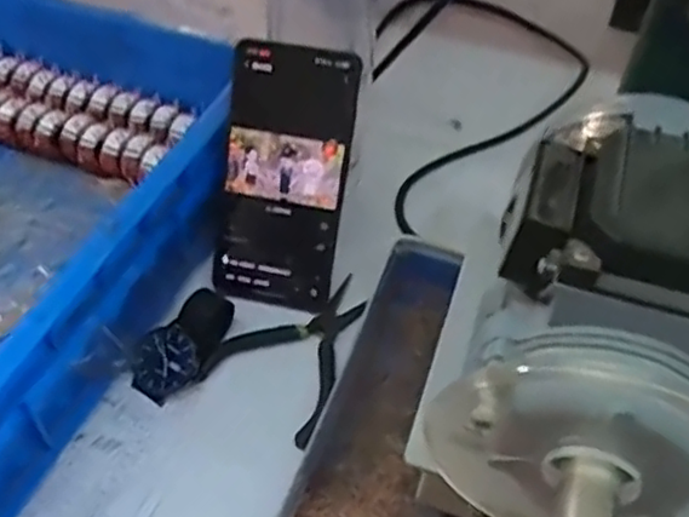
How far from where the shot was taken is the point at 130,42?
1.797 feet

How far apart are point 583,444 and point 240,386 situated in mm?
226

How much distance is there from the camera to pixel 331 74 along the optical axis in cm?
45.1

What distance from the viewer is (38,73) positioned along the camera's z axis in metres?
0.586

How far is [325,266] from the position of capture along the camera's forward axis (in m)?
0.487

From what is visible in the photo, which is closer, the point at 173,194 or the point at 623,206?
the point at 623,206

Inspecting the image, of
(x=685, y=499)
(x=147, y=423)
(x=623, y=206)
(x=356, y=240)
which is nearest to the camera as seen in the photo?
(x=623, y=206)

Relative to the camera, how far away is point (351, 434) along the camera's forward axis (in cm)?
42.8

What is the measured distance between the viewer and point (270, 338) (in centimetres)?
47.5

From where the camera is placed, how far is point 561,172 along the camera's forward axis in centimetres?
28.8

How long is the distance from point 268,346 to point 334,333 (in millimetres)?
43

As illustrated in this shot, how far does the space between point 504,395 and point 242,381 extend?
211 millimetres

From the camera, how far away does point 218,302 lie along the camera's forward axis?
0.470 meters

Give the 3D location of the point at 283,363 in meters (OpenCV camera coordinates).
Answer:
(-0.037, 0.064, 0.464)

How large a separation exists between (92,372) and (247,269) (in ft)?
0.386

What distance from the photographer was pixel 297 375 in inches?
18.04

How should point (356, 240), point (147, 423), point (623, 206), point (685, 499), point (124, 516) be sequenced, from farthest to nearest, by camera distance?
point (356, 240), point (147, 423), point (124, 516), point (685, 499), point (623, 206)

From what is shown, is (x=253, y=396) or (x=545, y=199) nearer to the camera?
(x=545, y=199)

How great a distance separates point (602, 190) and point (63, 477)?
1.040 feet

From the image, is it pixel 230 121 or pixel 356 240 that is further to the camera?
pixel 356 240

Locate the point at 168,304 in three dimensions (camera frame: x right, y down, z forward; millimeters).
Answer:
(-114, 30, 492)

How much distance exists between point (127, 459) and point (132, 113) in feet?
0.870

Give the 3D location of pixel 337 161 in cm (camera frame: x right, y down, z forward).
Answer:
(-0.5, -5.9, 46.6)
